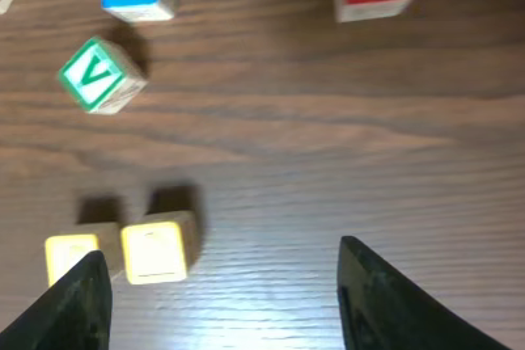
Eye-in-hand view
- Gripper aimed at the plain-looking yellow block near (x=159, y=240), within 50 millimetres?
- no
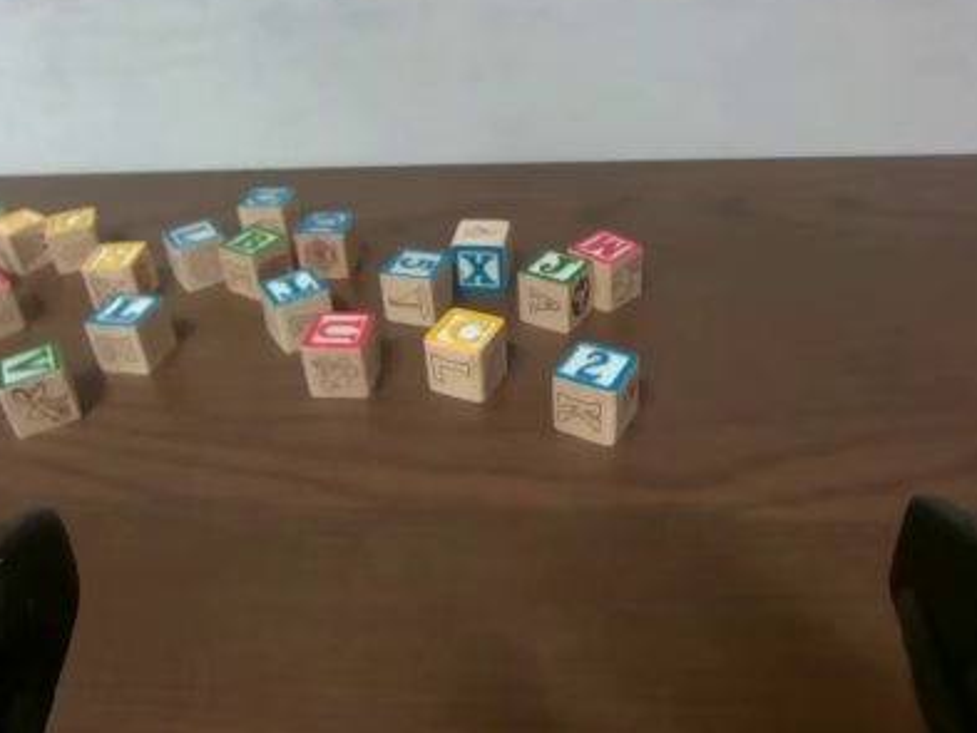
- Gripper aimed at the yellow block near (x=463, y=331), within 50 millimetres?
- no
